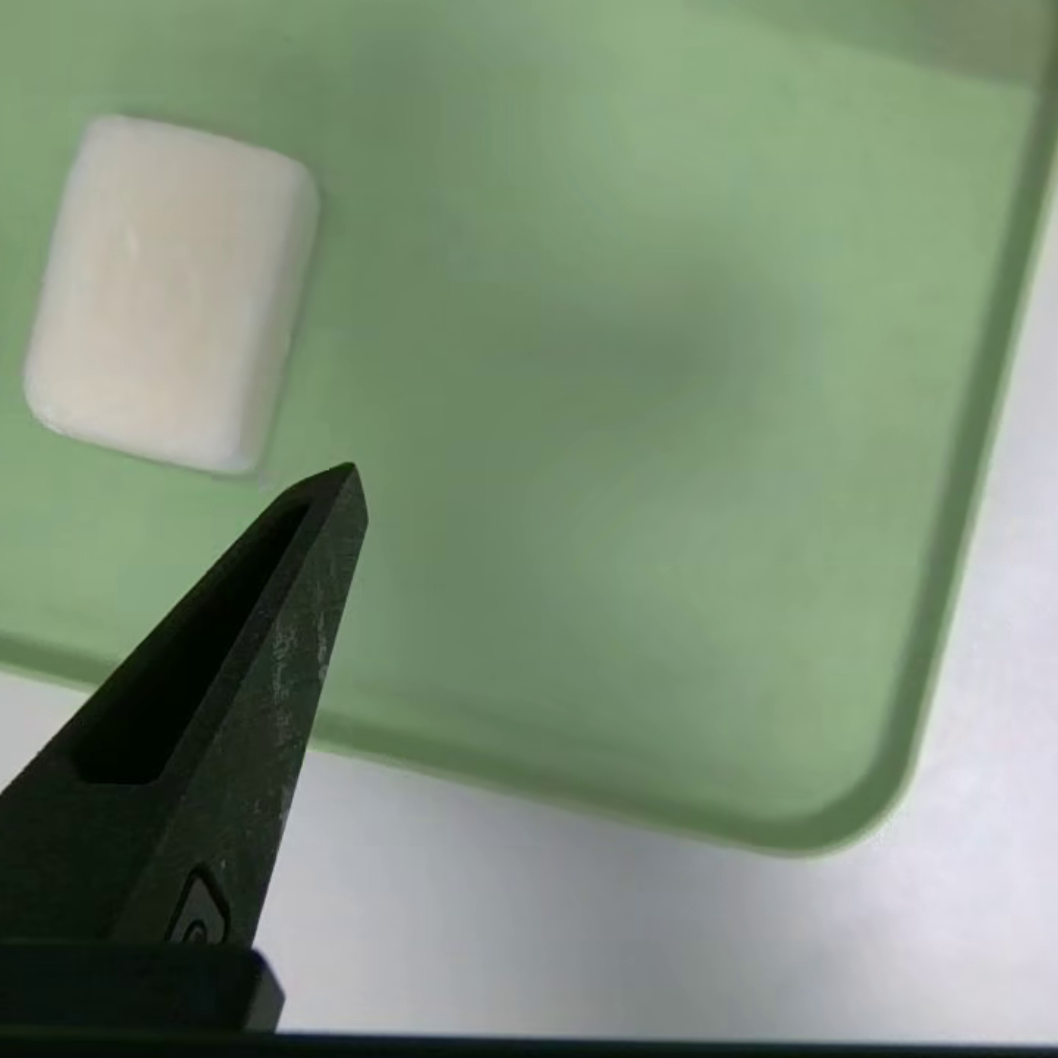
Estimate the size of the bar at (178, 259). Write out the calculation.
Actual size ≈ 8.6 cm
Edge pixels: (130, 453), (210, 133)
Size in the image = √((210 − 130)² + (453 − 133)²) = 330 px
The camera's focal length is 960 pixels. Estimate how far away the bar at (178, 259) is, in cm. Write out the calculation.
Distance from the camera = focal length × actual size ÷ size in the image = 960 × 8.6 ÷ 330 = 25.0 cm
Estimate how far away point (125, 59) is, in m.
0.273
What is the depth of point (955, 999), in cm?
27.6
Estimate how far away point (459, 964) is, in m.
0.279
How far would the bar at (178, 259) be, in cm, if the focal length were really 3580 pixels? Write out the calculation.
Distance from the camera = focal length × actual size ÷ size in the image = 3580 × 8.6 ÷ 330 = 93.3 cm
